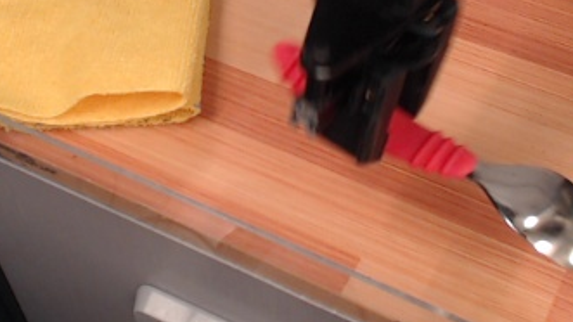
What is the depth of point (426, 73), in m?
0.378
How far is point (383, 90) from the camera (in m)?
0.335
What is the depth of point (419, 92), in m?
0.384
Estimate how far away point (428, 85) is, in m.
0.386
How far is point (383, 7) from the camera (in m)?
0.331
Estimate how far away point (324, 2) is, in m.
0.328
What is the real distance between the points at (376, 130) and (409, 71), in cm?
3.6
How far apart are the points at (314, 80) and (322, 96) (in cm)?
0.8
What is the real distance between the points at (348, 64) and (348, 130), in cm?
3.8
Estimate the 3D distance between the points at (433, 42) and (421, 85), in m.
0.021
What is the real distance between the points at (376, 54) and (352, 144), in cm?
4.5
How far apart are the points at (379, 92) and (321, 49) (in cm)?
3.3
